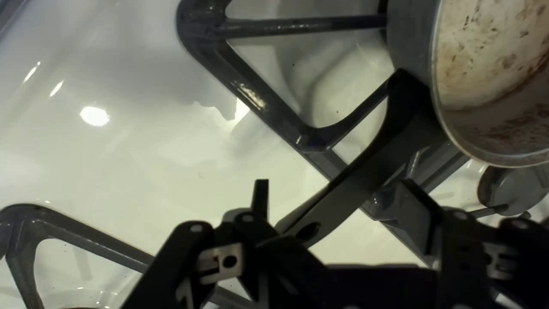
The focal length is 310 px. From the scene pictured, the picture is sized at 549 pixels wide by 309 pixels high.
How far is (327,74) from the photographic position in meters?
0.243

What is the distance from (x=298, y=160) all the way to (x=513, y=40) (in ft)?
0.521

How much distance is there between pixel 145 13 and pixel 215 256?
0.448 ft

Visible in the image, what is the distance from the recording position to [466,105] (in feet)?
0.699

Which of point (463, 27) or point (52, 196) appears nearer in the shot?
point (463, 27)

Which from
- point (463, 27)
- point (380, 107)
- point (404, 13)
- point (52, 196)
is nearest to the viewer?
point (404, 13)

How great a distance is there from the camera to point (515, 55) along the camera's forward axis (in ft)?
0.668

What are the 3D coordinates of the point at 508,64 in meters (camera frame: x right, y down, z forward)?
(0.151, -0.060, 0.206)

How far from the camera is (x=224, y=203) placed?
0.246 meters

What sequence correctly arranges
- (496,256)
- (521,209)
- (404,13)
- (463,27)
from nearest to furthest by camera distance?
(496,256), (404,13), (463,27), (521,209)

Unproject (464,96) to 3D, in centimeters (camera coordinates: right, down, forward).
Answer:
(12.6, -4.0, 21.1)

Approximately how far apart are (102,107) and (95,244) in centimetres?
10.3

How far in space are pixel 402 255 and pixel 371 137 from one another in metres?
0.151

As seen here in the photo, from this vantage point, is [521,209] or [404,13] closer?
[404,13]

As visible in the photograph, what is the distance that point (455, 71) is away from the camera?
200mm

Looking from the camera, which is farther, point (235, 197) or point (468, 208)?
point (468, 208)

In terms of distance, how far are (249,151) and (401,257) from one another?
218mm

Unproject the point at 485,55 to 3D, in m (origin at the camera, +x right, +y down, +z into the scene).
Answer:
(0.132, -0.064, 0.199)

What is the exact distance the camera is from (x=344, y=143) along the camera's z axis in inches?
10.06

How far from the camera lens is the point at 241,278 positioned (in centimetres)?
12.1

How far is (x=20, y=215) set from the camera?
0.201 m

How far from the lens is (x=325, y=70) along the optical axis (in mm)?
240

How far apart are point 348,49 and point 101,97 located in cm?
17.1
